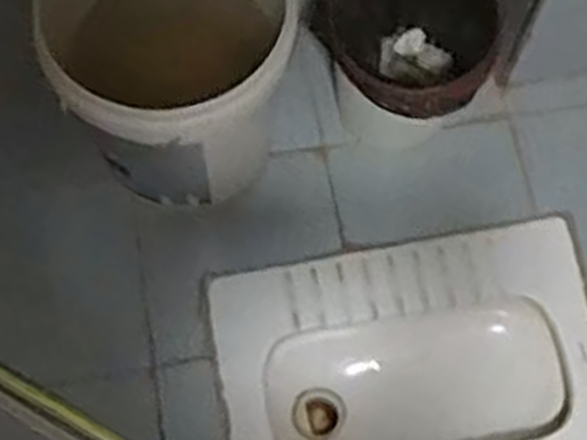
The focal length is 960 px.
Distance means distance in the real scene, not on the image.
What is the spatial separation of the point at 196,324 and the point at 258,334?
93 millimetres

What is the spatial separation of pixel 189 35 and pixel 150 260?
0.345 m

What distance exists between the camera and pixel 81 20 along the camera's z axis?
4.399ft

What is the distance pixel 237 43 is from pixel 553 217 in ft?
1.833

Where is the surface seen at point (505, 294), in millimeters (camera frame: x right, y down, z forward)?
(322, 113, 1446)

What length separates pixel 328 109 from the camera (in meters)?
1.526

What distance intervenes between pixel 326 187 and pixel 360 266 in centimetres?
13.4

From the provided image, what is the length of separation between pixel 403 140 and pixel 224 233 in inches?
12.47

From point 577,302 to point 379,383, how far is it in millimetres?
324

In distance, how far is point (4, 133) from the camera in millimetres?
1460

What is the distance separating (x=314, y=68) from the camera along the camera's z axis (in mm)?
1540

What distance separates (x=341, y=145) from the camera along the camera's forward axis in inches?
59.27

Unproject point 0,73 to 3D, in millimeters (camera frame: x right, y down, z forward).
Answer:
(-427, -215, 1423)

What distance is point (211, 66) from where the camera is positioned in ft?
4.992

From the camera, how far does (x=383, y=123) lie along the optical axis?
1.509 m

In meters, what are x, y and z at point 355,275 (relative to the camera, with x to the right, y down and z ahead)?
(0.096, 0.084, 1.460)

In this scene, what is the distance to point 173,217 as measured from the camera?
1.443 meters

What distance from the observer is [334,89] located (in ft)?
5.032
